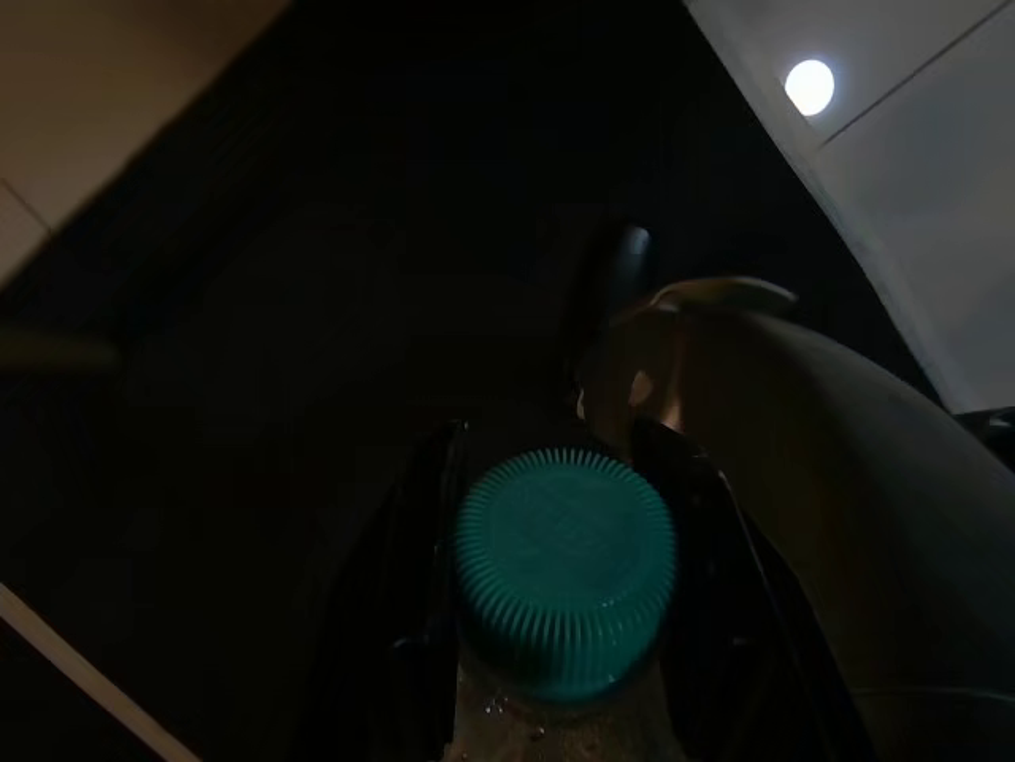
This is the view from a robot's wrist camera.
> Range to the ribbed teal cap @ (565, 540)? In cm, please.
7.7 cm
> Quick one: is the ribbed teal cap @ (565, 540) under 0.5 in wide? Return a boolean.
false
